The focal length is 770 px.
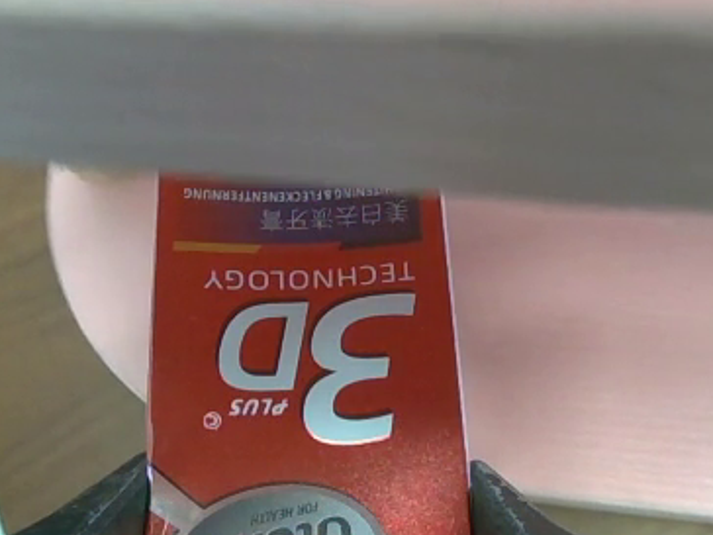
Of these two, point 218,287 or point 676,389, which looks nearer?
point 218,287

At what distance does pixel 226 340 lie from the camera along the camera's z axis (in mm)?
137

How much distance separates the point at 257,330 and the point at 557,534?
0.209 feet

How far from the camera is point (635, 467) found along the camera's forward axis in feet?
0.595

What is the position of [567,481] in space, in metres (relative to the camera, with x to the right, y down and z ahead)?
(0.051, 0.052, 0.182)

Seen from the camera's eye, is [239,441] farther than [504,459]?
No

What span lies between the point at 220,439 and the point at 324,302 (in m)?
0.031

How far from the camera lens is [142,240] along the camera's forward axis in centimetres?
22.3

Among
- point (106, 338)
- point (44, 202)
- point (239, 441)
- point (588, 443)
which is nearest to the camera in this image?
point (239, 441)

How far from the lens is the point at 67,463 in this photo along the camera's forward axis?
222 millimetres

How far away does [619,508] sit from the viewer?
0.609 ft

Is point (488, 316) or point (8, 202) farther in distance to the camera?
point (8, 202)

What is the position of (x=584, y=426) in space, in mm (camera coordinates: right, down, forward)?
(57, 39, 186)

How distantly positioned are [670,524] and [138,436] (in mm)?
153

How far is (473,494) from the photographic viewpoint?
4.85 inches

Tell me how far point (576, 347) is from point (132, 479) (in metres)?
0.118

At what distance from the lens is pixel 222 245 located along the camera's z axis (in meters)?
0.144

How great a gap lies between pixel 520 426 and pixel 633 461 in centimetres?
2.9

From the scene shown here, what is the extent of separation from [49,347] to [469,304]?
0.131m

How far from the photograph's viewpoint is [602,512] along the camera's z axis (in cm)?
20.2

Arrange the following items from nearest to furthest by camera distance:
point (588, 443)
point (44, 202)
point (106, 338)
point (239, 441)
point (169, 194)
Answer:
point (239, 441) → point (169, 194) → point (588, 443) → point (106, 338) → point (44, 202)

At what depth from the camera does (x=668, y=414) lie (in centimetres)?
18.5

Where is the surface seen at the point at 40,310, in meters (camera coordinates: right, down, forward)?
(-0.101, 0.014, 0.242)
